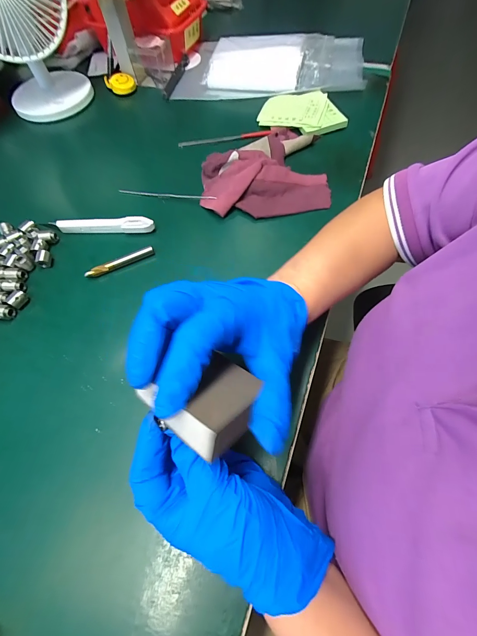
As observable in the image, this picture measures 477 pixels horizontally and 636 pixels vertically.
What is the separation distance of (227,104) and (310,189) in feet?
0.88

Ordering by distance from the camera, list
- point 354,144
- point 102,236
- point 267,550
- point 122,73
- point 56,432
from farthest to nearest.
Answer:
point 122,73 → point 354,144 → point 102,236 → point 56,432 → point 267,550

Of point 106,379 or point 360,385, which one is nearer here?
point 360,385

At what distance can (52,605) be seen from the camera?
0.21 m

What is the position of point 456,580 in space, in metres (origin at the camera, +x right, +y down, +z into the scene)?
(0.100, 0.121, 0.134)

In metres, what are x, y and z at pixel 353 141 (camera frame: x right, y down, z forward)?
(0.171, -0.263, 0.433)

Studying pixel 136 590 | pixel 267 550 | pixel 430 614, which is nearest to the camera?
pixel 430 614

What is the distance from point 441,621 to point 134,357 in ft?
0.63

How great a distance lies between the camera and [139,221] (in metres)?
0.35

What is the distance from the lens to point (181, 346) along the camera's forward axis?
150mm

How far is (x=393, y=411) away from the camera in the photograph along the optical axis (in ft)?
0.66

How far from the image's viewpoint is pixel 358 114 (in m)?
0.45

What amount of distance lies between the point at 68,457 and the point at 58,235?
0.27 meters

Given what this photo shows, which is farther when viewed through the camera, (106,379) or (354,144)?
(354,144)

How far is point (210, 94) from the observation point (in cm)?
50.9

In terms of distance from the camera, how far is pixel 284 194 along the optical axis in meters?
0.38

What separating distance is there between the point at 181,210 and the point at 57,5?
0.36m

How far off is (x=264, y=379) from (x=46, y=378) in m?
0.24

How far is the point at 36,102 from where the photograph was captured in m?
0.51

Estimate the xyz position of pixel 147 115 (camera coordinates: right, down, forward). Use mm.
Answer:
(-169, -379, 544)

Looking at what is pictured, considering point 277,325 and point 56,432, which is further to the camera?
point 56,432

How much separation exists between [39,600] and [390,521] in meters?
0.25

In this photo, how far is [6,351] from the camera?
1.012ft
